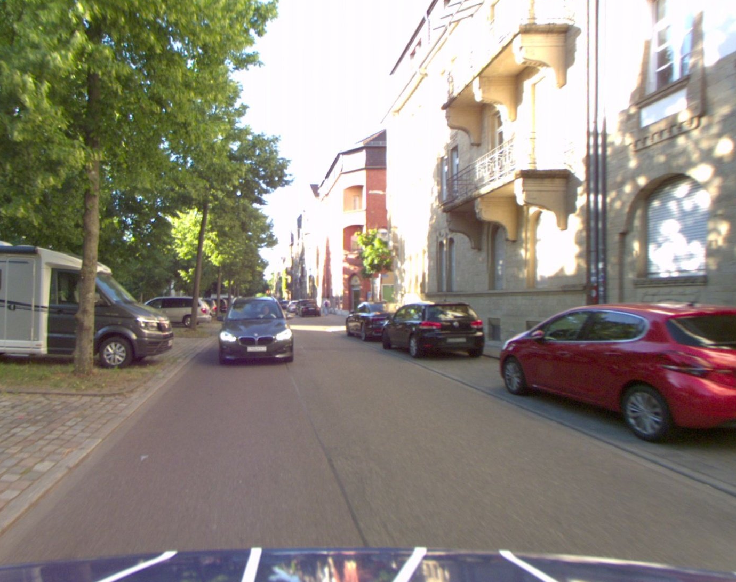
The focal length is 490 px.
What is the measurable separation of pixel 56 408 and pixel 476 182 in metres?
15.2

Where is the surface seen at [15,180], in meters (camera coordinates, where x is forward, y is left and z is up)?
(5.99, 4.99, 1.59)

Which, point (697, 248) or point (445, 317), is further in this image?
point (445, 317)

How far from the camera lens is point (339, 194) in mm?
48008

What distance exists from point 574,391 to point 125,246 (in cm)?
2435

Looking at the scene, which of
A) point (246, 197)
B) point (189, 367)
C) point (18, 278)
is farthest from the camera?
point (246, 197)

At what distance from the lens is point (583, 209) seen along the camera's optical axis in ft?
41.3

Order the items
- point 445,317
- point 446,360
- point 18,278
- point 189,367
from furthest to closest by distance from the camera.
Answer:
point 446,360 → point 445,317 → point 189,367 → point 18,278

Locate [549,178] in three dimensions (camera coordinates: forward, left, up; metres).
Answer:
(12.89, -4.02, 2.63)

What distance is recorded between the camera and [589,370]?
672cm

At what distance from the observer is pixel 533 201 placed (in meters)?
12.9

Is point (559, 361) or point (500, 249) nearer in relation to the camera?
point (559, 361)

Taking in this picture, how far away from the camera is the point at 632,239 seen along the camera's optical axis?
1180 cm

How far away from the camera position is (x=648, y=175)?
1123cm

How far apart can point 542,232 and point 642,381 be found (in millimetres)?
9102

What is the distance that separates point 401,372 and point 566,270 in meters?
4.86

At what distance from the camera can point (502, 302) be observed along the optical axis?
16194mm

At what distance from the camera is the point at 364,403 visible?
785 centimetres

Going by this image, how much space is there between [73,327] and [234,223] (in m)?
12.0

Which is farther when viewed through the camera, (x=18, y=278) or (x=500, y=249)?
(x=500, y=249)

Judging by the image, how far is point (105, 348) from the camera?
9315mm

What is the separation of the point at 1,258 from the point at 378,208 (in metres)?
37.0

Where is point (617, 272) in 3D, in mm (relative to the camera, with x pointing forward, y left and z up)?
(12013, -5093, 374)
